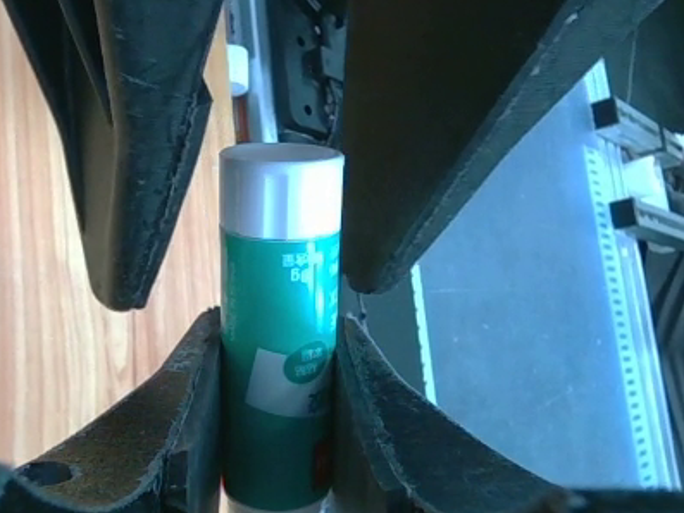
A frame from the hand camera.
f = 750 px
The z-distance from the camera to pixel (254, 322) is 11.5 cm.
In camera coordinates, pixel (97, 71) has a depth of 9.7 cm.
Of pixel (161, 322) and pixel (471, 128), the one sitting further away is pixel (161, 322).
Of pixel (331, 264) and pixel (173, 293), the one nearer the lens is pixel (331, 264).
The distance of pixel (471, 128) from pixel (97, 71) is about 5.3 cm.
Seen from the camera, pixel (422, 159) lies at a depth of 11.8 cm.
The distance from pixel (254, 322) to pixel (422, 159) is 3.7 cm.
